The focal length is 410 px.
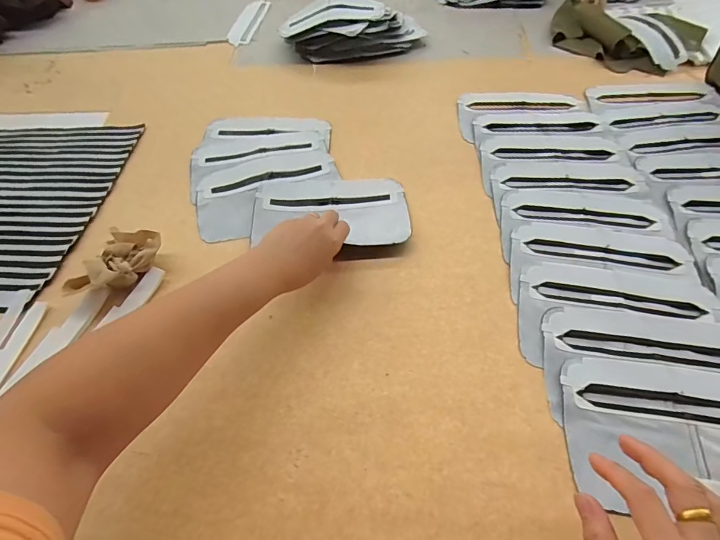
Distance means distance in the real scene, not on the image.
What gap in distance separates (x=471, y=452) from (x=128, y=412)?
26.9 cm

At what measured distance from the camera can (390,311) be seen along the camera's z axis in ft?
1.428

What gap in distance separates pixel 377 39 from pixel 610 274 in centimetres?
54.2

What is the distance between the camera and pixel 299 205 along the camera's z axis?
525mm

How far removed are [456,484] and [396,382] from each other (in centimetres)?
9.8

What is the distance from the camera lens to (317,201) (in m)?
0.531

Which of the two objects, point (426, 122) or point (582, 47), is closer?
point (426, 122)

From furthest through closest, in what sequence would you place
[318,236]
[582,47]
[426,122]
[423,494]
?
[582,47], [426,122], [318,236], [423,494]

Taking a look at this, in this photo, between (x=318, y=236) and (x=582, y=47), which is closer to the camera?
(x=318, y=236)

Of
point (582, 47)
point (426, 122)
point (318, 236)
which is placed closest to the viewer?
point (318, 236)

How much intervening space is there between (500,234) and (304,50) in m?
0.504

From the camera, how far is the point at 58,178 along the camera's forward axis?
649mm

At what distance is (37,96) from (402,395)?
31.55 inches

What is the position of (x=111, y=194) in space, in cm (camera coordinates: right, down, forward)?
(-33.7, -10.2, 55.0)

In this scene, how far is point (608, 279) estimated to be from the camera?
0.443 meters

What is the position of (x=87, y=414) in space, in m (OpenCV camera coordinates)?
(-0.165, 0.088, 0.247)

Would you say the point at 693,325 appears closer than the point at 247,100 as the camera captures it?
Yes

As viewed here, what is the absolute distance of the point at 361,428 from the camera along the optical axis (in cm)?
36.3

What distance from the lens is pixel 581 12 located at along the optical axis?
744 millimetres

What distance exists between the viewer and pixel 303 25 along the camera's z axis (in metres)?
0.704

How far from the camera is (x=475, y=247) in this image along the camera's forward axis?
0.484 meters

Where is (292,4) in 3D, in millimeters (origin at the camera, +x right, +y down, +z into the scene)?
(-144, -566, 863)

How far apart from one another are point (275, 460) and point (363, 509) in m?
0.083
